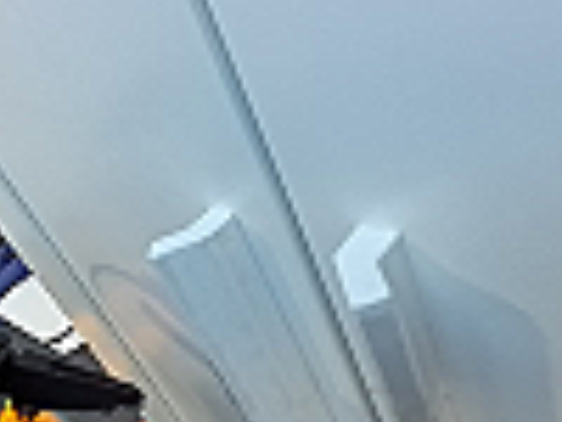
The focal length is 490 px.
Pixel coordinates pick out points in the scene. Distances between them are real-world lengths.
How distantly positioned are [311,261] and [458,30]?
9.7cm

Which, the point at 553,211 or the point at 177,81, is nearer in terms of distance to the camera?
the point at 553,211

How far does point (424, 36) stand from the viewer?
0.101 metres

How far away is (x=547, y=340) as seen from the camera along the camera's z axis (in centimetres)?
12.6

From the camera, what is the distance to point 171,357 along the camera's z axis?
1.203 feet

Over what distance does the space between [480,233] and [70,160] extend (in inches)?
8.54

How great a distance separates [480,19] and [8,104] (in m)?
0.260

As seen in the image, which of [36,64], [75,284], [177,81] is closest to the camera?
[177,81]

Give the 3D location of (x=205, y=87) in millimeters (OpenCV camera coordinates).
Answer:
(-24, -39, 156)

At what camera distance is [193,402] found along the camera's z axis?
16.13 inches

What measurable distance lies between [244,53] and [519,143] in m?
0.075

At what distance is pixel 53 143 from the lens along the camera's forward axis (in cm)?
26.4

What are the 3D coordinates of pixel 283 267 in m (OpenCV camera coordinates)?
(0.001, 0.021, 0.183)

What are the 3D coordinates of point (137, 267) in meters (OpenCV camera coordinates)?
(-0.086, 0.034, 0.294)

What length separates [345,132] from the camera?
0.129m

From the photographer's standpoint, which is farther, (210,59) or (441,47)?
(210,59)

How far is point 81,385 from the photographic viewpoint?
25.8 centimetres

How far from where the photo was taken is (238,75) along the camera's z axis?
143 mm

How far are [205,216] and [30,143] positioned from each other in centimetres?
15.5

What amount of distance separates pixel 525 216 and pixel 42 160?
266 mm

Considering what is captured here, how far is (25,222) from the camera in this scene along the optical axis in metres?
0.390

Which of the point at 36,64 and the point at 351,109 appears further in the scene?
the point at 36,64

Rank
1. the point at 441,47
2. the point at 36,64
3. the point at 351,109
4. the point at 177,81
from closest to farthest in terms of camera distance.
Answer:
the point at 441,47 → the point at 351,109 → the point at 177,81 → the point at 36,64
